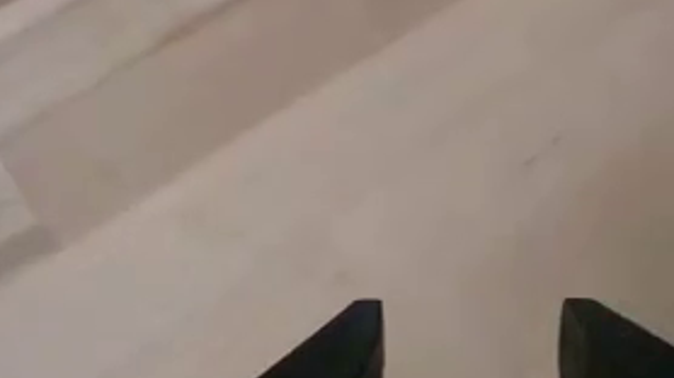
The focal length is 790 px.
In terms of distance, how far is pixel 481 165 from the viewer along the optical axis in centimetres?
31.8

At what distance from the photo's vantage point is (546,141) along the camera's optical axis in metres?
0.326

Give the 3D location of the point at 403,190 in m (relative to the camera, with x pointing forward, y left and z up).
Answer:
(0.310, -0.027, -0.001)

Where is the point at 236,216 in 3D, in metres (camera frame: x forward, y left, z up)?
(0.297, 0.037, -0.011)

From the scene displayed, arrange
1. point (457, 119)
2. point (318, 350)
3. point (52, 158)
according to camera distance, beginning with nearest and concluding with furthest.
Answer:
point (318, 350), point (52, 158), point (457, 119)

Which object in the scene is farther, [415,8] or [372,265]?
[415,8]

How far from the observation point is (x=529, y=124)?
32.6cm

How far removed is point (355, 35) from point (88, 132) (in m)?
0.112

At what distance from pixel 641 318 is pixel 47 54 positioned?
0.255 metres

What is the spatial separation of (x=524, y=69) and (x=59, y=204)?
0.194 metres

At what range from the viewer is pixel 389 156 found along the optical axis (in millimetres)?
313

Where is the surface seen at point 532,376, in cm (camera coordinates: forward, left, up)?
(29.8, -7.6, -7.2)

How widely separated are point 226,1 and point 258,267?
109 mm

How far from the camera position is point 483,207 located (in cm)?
31.4

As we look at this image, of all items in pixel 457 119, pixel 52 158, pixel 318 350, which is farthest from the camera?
pixel 457 119

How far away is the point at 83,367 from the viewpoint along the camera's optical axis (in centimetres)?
27.5

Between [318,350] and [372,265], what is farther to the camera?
[372,265]

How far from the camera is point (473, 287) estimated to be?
30.4 cm

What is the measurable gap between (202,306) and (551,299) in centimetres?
13.5

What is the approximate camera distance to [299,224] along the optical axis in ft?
0.984

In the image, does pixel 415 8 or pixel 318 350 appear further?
pixel 415 8

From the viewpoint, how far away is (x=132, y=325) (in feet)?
0.921

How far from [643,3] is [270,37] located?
17.1 cm
